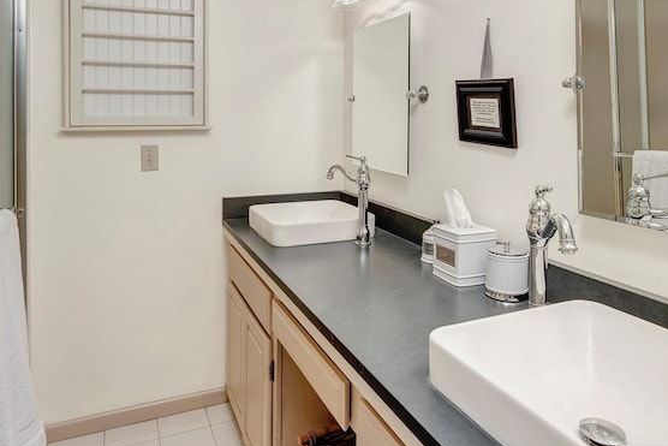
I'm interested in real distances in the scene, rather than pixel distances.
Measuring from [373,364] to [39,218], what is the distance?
168cm

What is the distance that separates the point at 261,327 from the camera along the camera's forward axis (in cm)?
182

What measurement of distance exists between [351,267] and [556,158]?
687 mm

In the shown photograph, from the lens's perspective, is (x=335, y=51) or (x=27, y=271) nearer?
(x=27, y=271)

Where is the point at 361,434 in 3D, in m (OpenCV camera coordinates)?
(0.06, 0.43, 1.10)

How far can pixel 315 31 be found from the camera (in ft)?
8.07

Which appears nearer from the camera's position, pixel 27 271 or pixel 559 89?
pixel 559 89

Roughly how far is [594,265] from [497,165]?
43 centimetres

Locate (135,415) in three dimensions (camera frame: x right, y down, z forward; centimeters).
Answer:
(-88, 85, 237)

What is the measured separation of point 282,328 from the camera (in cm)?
156

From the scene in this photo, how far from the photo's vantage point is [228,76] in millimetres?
2328

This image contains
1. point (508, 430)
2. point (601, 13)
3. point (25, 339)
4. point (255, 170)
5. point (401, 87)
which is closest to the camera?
point (508, 430)

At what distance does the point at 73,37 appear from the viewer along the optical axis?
2.05 metres

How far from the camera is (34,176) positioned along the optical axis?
6.80ft

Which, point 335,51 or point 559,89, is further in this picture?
point 335,51

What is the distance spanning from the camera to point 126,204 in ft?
7.37

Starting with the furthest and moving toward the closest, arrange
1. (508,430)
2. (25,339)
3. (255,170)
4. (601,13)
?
1. (255,170)
2. (25,339)
3. (601,13)
4. (508,430)

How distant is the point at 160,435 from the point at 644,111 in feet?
7.07

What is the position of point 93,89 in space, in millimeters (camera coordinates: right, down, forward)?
(-949, -526, 2097)

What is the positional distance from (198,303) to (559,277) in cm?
162

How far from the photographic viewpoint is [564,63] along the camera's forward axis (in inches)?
51.7

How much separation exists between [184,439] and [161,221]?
3.04 feet

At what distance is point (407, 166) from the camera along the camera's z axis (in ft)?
6.63
